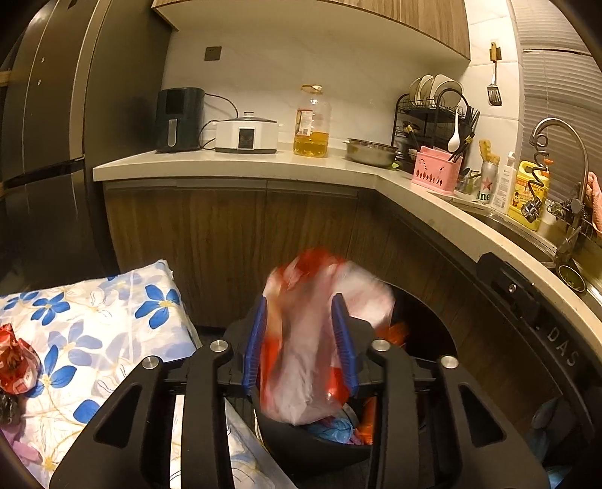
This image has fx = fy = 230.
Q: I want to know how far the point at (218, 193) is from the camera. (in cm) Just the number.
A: 66.7
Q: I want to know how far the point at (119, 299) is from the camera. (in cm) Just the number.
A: 29.4
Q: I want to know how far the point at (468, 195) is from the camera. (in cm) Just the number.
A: 80.5
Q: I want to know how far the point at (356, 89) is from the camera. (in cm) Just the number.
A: 102.0
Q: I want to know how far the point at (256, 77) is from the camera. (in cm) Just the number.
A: 93.8
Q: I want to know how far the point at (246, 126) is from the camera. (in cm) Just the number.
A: 78.6
